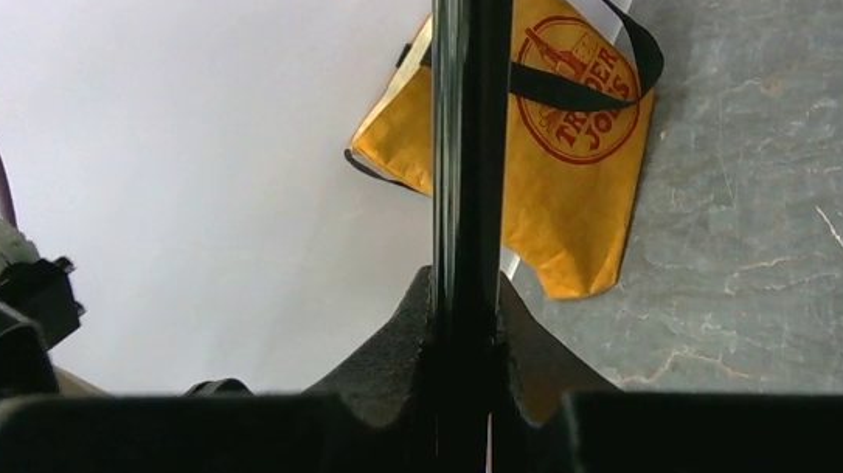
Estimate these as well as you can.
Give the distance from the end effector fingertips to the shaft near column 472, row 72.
7.3 centimetres.
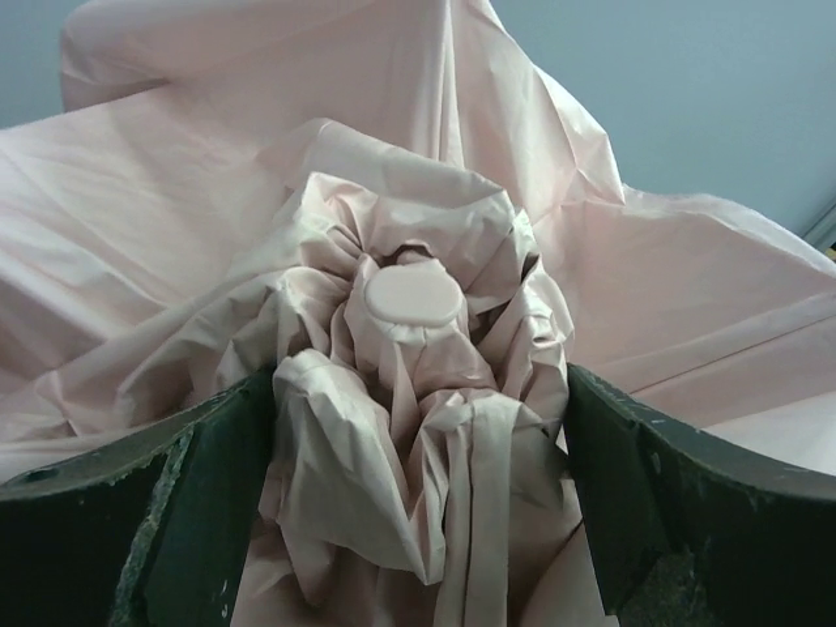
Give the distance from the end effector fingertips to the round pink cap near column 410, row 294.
2.8 centimetres.
